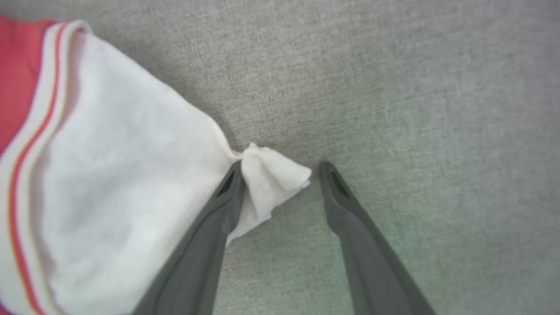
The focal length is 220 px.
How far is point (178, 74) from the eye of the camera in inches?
4.49

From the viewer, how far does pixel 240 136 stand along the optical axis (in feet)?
0.381

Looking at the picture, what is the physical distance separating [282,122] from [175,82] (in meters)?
0.062

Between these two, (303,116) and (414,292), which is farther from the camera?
(303,116)

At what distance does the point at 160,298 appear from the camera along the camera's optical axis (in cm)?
5.3

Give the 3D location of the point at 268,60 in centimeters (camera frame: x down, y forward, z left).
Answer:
(-4.8, 10.8, 0.5)

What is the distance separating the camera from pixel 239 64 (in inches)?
4.41

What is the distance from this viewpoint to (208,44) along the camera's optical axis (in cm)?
11.1

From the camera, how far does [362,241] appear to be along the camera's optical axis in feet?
0.227

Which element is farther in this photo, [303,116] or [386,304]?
[303,116]

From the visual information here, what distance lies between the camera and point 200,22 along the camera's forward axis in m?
0.109

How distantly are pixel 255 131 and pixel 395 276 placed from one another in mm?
87

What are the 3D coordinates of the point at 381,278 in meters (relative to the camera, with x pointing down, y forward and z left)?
(0.035, 0.059, -0.029)

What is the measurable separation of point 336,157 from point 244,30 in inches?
3.12

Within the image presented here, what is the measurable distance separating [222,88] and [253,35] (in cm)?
3.1

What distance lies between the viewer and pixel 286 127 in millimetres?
113

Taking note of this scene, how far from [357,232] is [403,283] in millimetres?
19

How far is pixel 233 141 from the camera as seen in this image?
0.116m

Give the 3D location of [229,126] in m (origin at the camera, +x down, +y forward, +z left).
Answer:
(-0.015, 0.116, 0.027)
